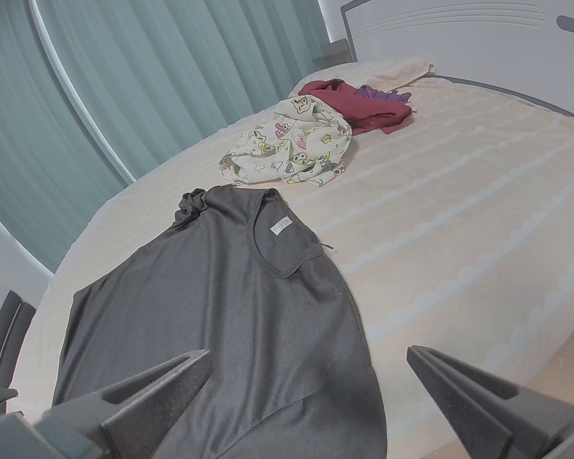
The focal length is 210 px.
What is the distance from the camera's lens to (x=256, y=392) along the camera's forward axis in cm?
15.9

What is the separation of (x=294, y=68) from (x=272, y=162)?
140.9 centimetres

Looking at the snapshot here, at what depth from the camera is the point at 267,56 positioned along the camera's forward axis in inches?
51.05

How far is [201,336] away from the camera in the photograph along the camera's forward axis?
22.5cm

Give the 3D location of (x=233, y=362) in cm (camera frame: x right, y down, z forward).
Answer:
(-5.6, 13.2, 19.0)

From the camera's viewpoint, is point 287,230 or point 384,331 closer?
point 384,331

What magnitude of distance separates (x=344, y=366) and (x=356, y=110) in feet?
1.598

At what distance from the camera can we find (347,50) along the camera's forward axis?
3.723 feet

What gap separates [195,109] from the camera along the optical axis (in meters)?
1.362

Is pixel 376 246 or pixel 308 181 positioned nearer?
pixel 376 246

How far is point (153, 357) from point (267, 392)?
0.569 feet

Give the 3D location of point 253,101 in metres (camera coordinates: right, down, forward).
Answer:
(-0.249, -0.932, 1.443)

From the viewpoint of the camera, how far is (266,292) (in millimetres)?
241

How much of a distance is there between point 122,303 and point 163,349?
0.187 metres

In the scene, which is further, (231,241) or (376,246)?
(231,241)

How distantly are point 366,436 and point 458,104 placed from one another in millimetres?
745

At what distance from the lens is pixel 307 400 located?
141 mm

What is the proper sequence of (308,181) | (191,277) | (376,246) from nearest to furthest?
(376,246) → (191,277) → (308,181)

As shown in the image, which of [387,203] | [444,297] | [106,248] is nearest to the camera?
[444,297]

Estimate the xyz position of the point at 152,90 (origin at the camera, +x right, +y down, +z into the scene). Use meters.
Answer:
(-0.922, -0.947, 1.192)

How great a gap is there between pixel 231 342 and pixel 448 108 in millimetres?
711

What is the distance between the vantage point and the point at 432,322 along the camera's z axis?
0.151 metres

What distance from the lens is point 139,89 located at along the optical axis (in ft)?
3.789
